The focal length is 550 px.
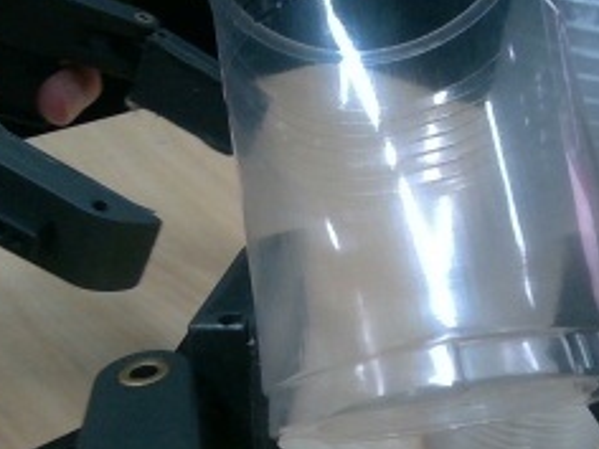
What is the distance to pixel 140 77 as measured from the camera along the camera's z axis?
180 millimetres

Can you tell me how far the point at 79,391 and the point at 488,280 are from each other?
246 millimetres

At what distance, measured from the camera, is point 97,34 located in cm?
17.5

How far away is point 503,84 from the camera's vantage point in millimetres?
72

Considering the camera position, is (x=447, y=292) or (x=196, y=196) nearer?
(x=447, y=292)

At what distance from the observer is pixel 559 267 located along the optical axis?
0.065 meters

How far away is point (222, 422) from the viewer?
7.9cm

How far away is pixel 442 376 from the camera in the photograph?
0.060 m

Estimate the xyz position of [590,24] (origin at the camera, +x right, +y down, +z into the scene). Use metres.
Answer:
(0.064, -0.045, 0.116)

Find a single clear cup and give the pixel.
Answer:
(417, 201)

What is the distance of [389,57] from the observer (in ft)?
0.239

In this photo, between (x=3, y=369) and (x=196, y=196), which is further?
(x=196, y=196)

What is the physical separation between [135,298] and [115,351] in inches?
1.64

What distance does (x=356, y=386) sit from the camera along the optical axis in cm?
6.3

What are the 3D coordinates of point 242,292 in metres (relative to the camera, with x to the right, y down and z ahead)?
(-0.008, 0.010, 0.084)

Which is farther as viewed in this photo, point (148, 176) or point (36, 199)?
point (148, 176)

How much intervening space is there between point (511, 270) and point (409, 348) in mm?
16

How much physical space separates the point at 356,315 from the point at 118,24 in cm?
14.0
